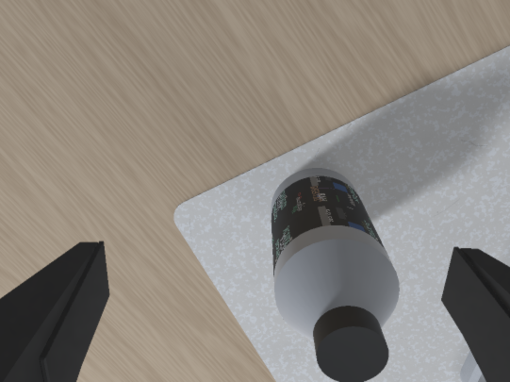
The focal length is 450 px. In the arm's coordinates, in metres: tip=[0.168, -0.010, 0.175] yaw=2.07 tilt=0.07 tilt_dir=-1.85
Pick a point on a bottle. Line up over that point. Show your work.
Bottle: pixel (332, 273)
Spot straight below the gripper: (266, 90)
Offset right in the image ≈ 0.031 m
Offset up in the image ≈ -0.062 m
Image right, in the arm's axes = (cos(yaw), sin(yaw)) = (cos(2.07), sin(2.07)) = (-0.479, 0.878)
Image up, in the arm's axes = (-sin(yaw), cos(yaw)) = (-0.878, -0.479)
Move = offset right × image right + offset up × image up = 0.031 × (-0.479, 0.878) + (-0.062) × (-0.878, -0.479) = (0.040, 0.057) m
Target = tip + move = (0.168, -0.010) + (0.040, 0.057) = (0.208, 0.047) m
Length of the move = √(0.040² + 0.057²) = 0.070 m
Lined up to begin with (within 0.02 m)? 0.070 ≥ 0.02, so no
